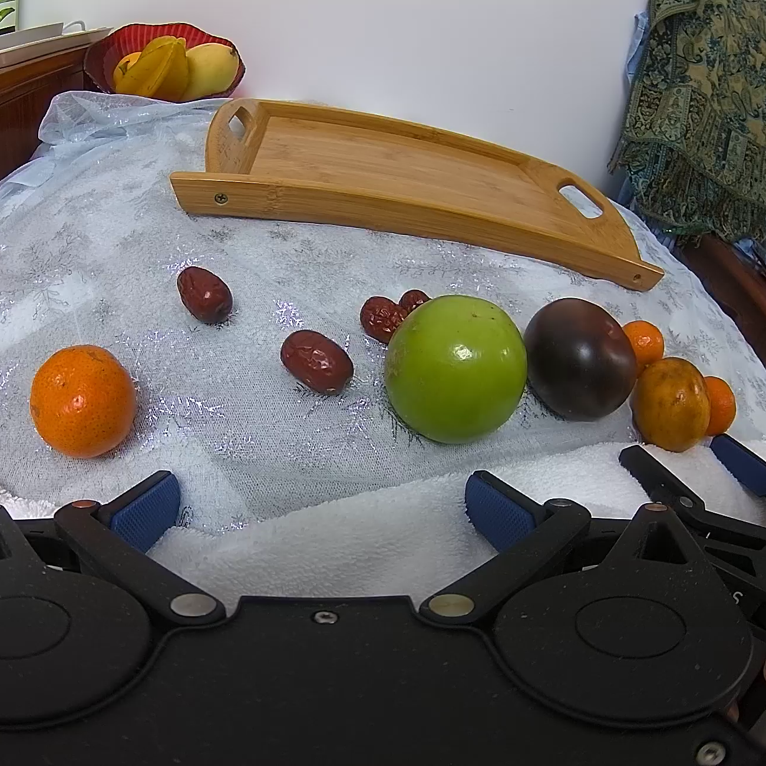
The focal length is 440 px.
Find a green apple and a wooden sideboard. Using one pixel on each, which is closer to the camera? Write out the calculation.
Green apple: at (456, 357), depth ≈ 15.1 cm
Wooden sideboard: at (1, 110), depth ≈ 29.0 cm
Compare the depths: 15.1 < 29.0
Closer to the camera: green apple
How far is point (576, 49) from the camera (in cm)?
53.1
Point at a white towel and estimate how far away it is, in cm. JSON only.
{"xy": [407, 538], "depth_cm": 13.2}
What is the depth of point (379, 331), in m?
0.200
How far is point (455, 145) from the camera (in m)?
0.448
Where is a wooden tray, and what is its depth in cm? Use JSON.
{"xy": [283, 161], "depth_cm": 31.8}
